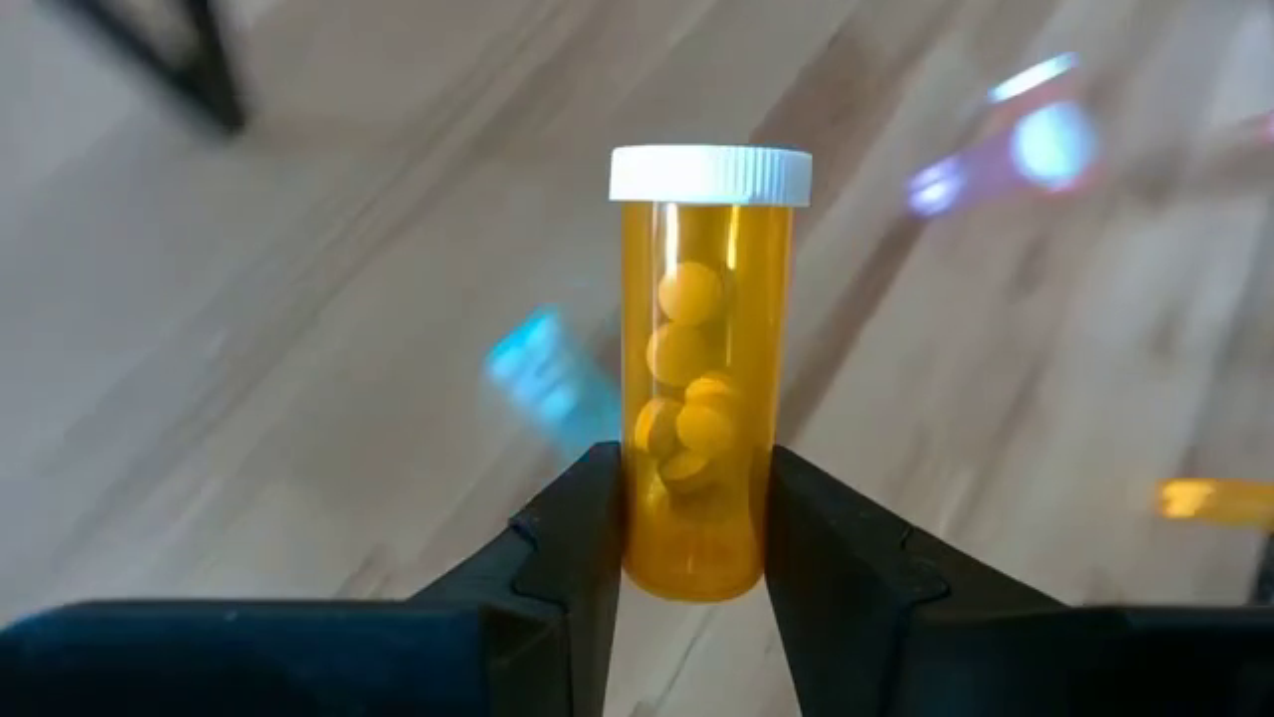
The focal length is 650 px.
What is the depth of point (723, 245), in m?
0.085
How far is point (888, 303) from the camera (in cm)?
27.6
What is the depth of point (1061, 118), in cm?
23.6
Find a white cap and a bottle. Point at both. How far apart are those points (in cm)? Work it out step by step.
White cap: at (661, 172), depth ≈ 8.2 cm
Bottle: at (709, 198), depth ≈ 8.2 cm
Gap in the image plane ≈ 0.7 cm
Depth gap = 8.2 − 8.2 = 0.0 cm
Straight-line distance = √(gap in the image plane² + depth gap²) = √(0.7² + 0.0²) = 0.7 cm
